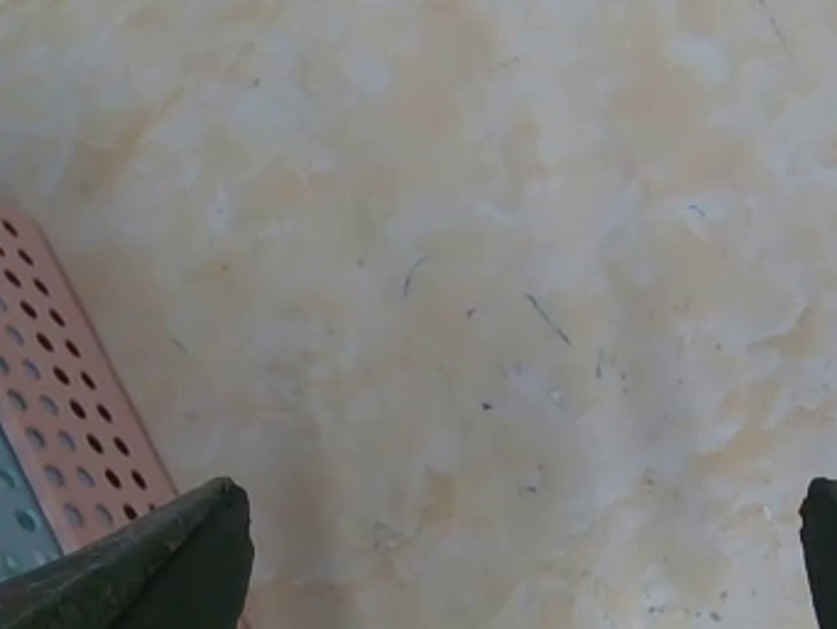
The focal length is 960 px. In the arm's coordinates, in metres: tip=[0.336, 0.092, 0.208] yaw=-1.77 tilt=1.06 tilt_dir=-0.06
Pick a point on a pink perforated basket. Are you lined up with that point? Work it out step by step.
Pink perforated basket: at (52, 385)
Spot straight below the gripper: (674, 518)
Gap right in the image ≈ -0.211 m
Gap up in the image ≈ 0.045 m
Image right, in the arm's axes = (cos(yaw), sin(yaw)) = (cos(-1.77), sin(-1.77)) = (-0.198, -0.980)
Image up, in the arm's axes = (-sin(yaw), cos(yaw)) = (0.980, -0.198)
Move = gap right · image right + gap up · image up = -0.211 · (-0.198, -0.980) + 0.045 · (0.980, -0.198) = (0.086, 0.198) m
Target = tip + move = (0.336, 0.092) + (0.086, 0.198) = (0.422, 0.290) m
Length of the move = √(0.086² + 0.198²) = 0.216 m
Lined up (within 0.02 m)? 0.216 ≥ 0.02, so no
